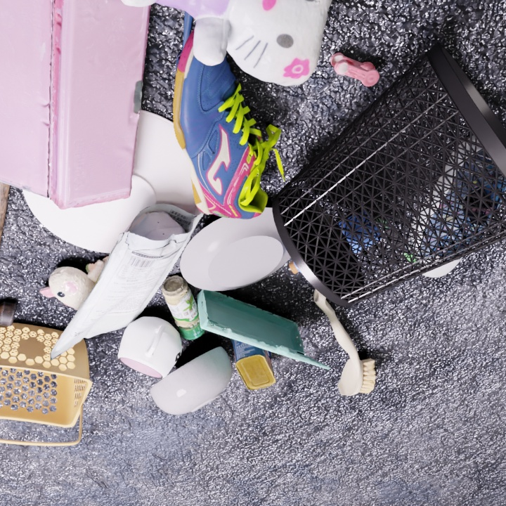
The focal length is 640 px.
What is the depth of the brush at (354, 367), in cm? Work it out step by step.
Edge pixels: (318, 291), (348, 396)
Real span parallel to the image plane ≈ 17.8 cm
Span in pixels = sqrt((348 - 318)^2 + (396 - 291)^2) = 109 px
Depth = focal length * real span / span in pixels = 640 * 17.8 / 109 = 104.5 cm
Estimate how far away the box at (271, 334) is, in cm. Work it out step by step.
Edge pixels: (199, 322), (330, 368)
Real span parallel to the image plane ≈ 20.2 cm
Span in pixels = sqrt((330 - 199)^2 + (368 - 322)^2) = 139 px
Depth = focal length * real span / span in pixels = 640 * 20.2 / 139 = 93.0 cm
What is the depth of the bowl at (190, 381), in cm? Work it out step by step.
Edge pixels: (157, 406), (231, 363)
Real span parallel to the image plane ≈ 13.4 cm
Span in pixels = sqrt((231 - 157)^2 + (406 - 363)^2) = 86 px
Depth = focal length * real span / span in pixels = 640 * 13.4 / 86 = 99.7 cm
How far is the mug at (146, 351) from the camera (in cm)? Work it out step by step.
Edge pixels: (123, 332), (179, 356)
Real span parallel to the image plane ≈ 8.9 cm
Span in pixels = sqrt((179 - 123)^2 + (356 - 332)^2) = 61 px
Depth = focal length * real span / span in pixels = 640 * 8.9 / 61 = 93.4 cm
